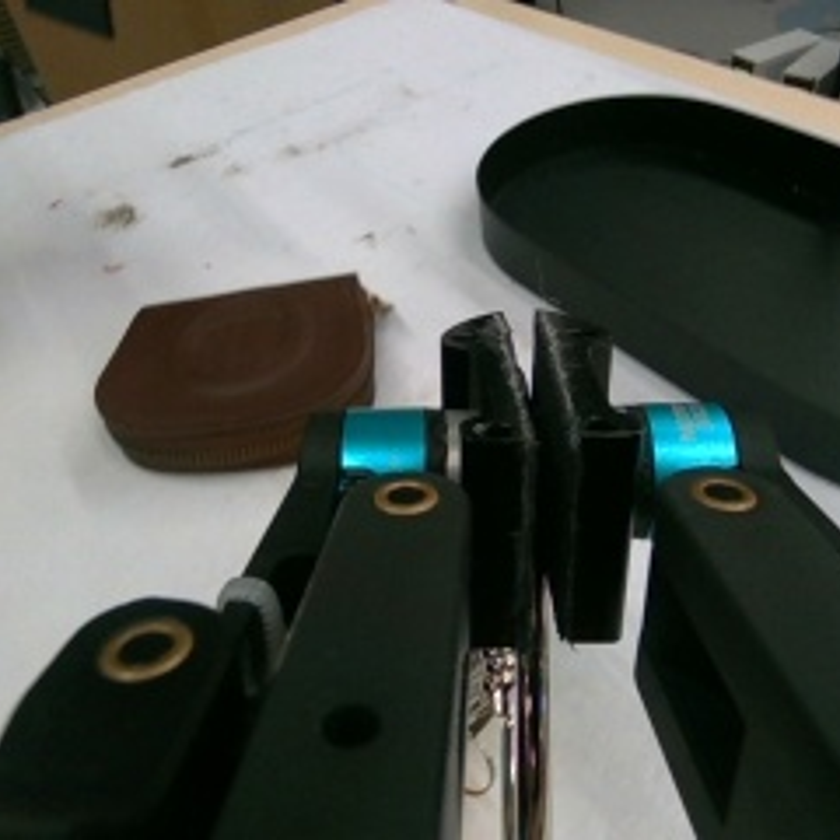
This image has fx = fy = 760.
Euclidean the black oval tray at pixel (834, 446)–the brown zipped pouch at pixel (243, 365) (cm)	21.3
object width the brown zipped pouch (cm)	10.7
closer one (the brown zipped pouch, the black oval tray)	black oval tray
